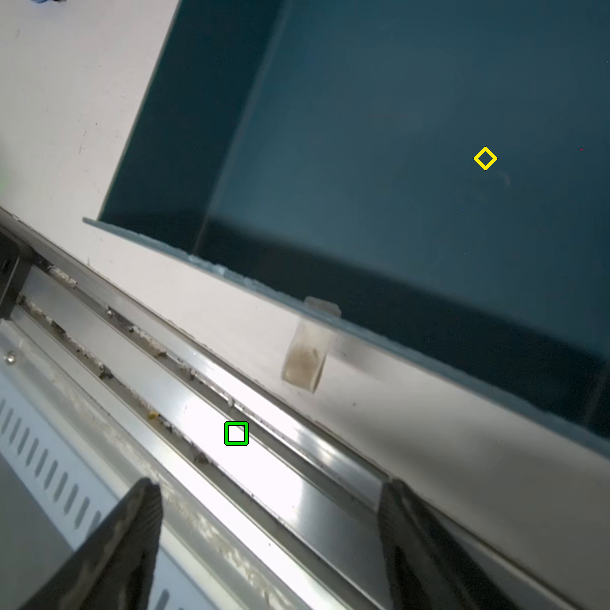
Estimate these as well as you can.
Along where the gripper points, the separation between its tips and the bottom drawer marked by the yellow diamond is eight centimetres.
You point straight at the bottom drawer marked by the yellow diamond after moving nine centimetres right and eight centimetres up.
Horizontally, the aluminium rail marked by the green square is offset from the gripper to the left.
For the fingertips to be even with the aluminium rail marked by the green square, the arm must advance six centimetres.
